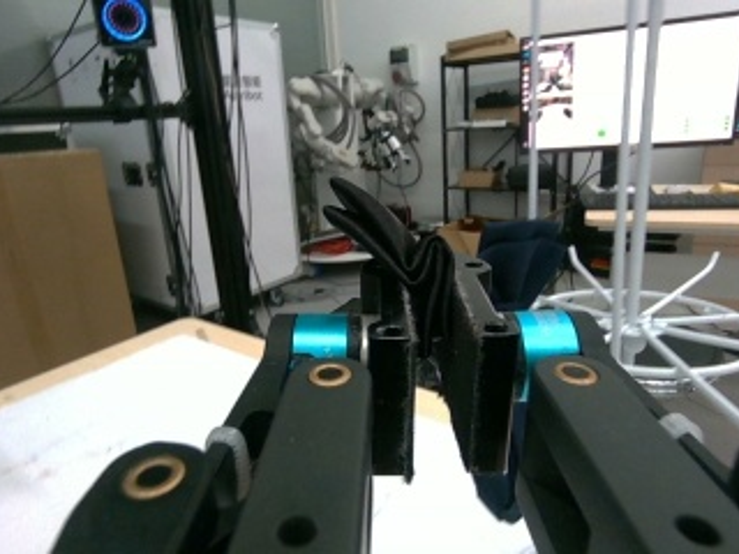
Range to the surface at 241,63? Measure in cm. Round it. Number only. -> 228
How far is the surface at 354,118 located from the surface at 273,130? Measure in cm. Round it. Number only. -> 79
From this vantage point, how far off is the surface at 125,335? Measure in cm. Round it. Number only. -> 207
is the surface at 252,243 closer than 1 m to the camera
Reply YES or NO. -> NO.
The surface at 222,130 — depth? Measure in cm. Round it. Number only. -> 143
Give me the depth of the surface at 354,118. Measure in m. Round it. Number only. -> 3.14
